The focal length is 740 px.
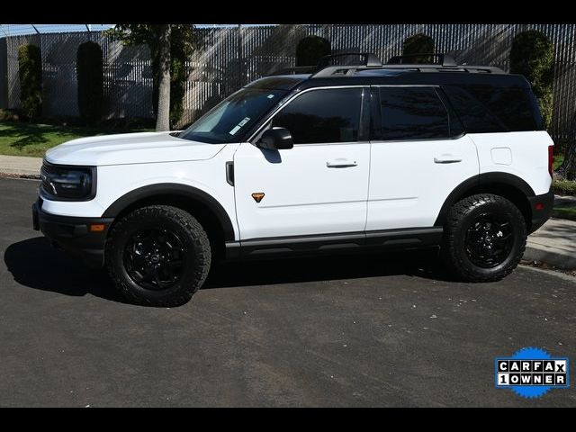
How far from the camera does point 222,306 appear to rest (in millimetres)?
6125

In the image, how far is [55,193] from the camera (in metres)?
6.05

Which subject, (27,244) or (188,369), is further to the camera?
(27,244)

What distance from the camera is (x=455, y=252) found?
679cm

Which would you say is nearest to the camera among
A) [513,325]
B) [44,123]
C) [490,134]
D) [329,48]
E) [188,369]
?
[188,369]

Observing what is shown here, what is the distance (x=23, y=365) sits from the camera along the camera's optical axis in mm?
4738

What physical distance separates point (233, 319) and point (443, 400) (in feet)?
6.47

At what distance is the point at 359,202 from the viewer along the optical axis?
21.0 ft

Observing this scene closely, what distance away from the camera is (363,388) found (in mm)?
4480

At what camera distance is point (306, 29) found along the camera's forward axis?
816 inches

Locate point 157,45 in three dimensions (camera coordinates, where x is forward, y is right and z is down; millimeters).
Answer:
(19719, -3462, -4540)

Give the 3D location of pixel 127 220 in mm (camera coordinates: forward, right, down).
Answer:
(5949, -1290, 33)

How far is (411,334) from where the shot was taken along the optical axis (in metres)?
5.50

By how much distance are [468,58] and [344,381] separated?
50.3 feet

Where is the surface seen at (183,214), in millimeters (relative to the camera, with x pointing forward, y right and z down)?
(6047, -856, -11)

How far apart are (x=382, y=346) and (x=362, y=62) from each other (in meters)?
3.06

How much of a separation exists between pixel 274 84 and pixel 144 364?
3.05m

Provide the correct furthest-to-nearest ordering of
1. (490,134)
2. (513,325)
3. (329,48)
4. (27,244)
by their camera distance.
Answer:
(329,48) > (27,244) > (490,134) > (513,325)

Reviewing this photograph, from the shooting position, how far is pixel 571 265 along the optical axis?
744 cm

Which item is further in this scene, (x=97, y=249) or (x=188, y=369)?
(x=97, y=249)

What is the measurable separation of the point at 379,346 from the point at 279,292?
153 cm

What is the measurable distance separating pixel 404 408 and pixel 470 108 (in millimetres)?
3476

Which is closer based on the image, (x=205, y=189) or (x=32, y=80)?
(x=205, y=189)
